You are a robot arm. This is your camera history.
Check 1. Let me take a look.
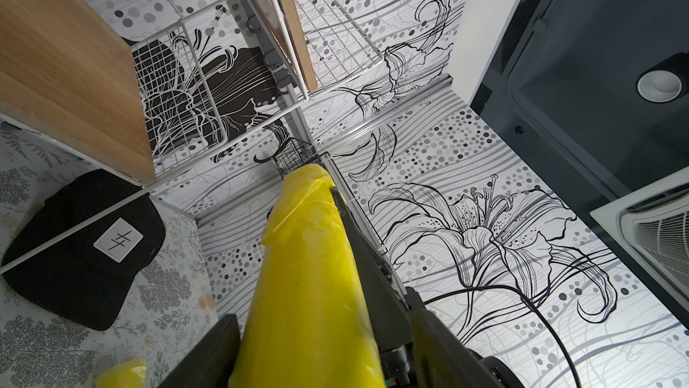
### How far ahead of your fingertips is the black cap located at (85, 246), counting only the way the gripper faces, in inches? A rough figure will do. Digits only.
9

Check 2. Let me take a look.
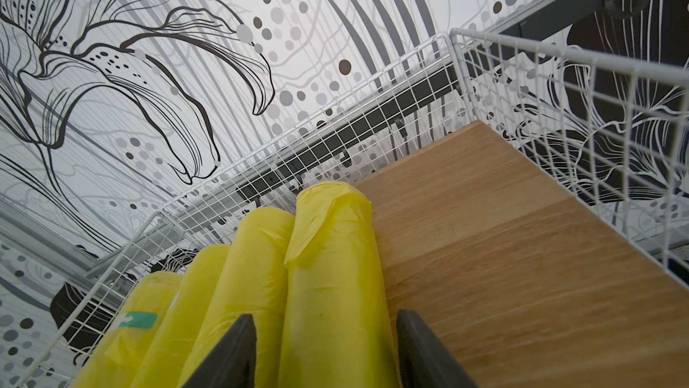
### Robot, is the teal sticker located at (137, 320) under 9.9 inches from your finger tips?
Yes

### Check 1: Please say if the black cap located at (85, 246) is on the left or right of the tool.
left

